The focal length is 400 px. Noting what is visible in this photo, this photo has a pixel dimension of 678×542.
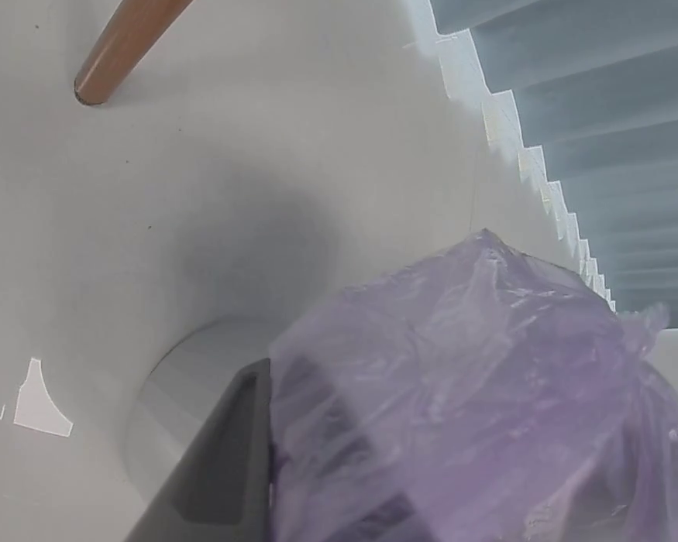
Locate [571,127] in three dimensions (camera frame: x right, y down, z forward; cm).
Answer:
(48.4, -26.3, 74.1)

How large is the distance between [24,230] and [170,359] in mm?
146

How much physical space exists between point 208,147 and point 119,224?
0.100 m

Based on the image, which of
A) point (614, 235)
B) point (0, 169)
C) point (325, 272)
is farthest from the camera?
point (614, 235)

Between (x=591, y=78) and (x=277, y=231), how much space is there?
2.325ft

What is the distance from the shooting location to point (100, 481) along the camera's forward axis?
0.861 ft

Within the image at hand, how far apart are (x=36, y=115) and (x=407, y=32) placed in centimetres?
53.6

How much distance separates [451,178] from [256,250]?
15.57 inches

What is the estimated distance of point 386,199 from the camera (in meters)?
0.498

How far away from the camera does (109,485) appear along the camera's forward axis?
0.268m

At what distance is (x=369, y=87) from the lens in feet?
1.551

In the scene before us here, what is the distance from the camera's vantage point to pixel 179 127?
28.9 centimetres

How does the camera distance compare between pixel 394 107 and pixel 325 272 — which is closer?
pixel 325 272

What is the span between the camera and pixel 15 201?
0.205 m

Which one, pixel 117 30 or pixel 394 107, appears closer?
pixel 117 30

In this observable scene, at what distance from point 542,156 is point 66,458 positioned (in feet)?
3.544

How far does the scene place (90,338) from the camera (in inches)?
9.93

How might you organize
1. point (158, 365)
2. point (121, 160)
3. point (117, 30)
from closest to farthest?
point (117, 30)
point (121, 160)
point (158, 365)

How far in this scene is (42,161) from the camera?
0.703ft

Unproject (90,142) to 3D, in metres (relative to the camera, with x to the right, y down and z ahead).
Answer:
(-0.174, -0.083, 0.237)

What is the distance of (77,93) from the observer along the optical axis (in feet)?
0.715

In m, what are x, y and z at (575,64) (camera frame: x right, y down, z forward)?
(0.409, -0.314, 0.572)

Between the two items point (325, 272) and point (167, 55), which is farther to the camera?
point (325, 272)
